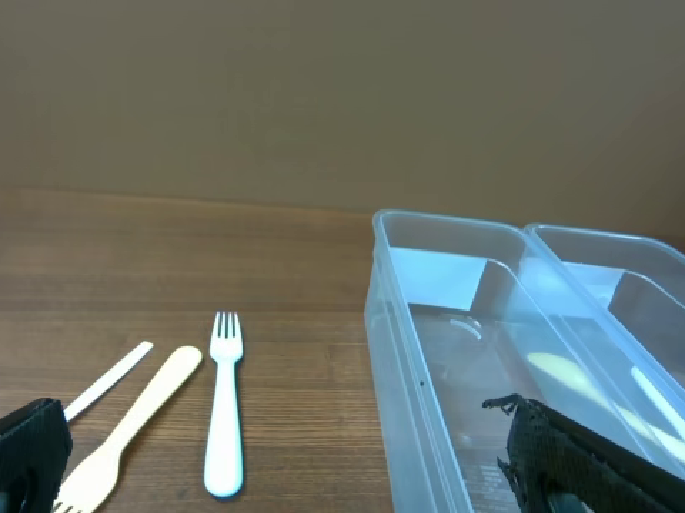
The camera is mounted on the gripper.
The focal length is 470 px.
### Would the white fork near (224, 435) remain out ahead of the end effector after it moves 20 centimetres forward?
No

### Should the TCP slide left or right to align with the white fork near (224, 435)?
The white fork near (224, 435)? left.

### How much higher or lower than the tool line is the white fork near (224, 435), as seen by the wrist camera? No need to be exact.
Jog 16 centimetres down.

